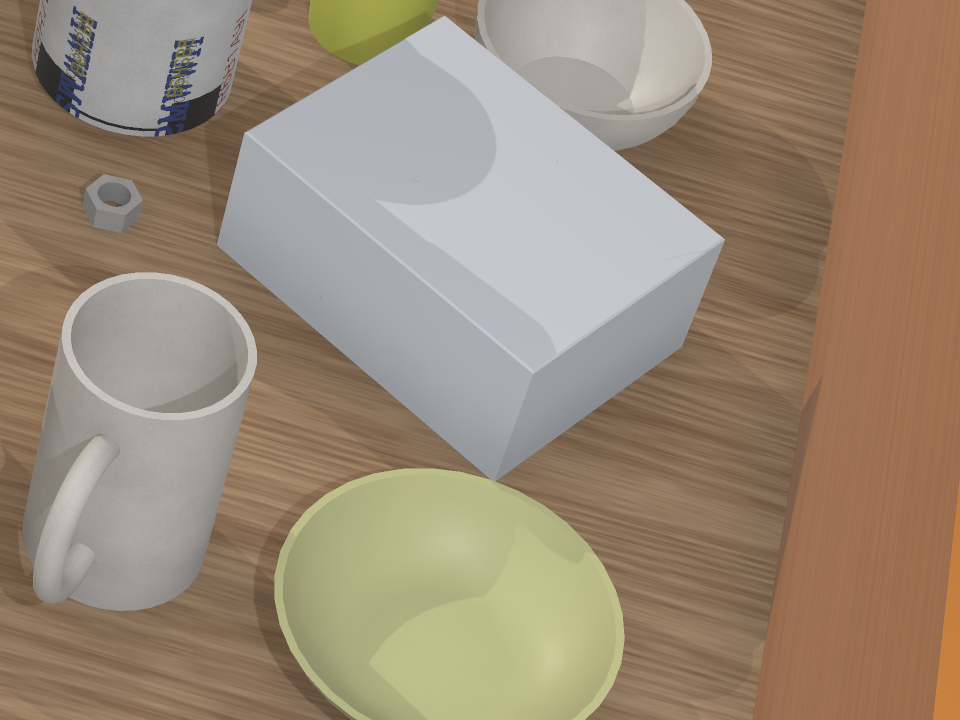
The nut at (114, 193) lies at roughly 131 cm from the camera.
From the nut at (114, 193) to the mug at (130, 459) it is 21 cm.
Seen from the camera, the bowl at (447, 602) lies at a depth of 121 cm.
